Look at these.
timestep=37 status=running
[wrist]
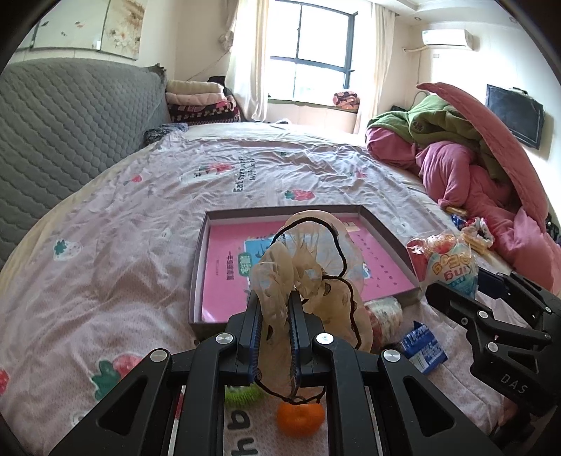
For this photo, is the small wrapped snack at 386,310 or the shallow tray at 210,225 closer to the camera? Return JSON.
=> {"estimate": "small wrapped snack"}
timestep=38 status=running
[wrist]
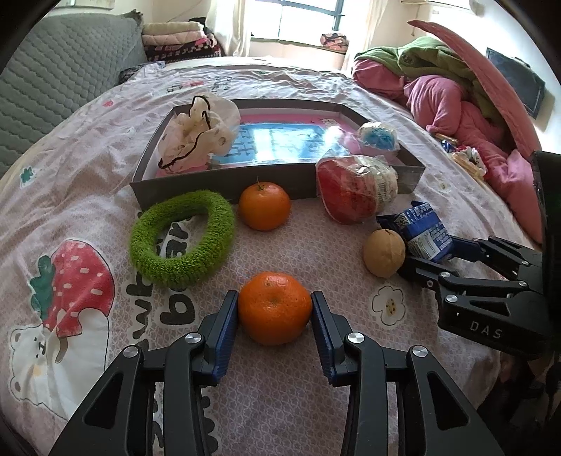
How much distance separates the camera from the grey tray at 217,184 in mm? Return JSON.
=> {"estimate_mm": 158}
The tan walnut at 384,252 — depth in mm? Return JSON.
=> {"estimate_mm": 133}
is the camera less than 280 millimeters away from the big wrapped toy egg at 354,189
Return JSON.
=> {"estimate": true}
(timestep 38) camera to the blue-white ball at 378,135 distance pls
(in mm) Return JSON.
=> {"estimate_mm": 208}
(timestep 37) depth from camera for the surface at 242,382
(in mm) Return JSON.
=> {"estimate_mm": 64}
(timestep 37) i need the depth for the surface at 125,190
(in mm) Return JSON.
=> {"estimate_mm": 457}
